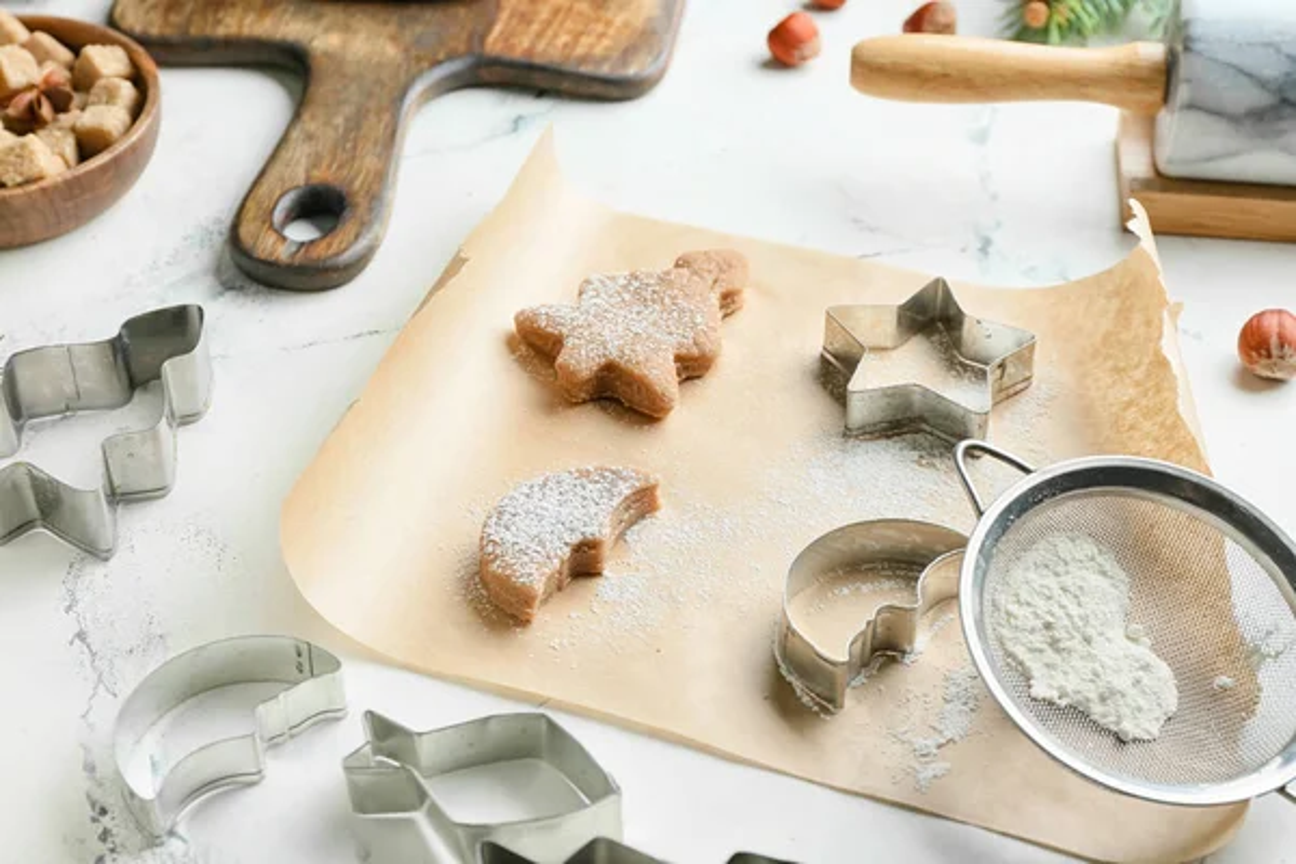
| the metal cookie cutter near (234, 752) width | 42 mm |
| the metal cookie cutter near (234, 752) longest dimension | 70 mm |
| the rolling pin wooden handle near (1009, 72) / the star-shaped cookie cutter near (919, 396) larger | the rolling pin wooden handle |
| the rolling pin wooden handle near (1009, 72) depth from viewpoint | 909 mm |
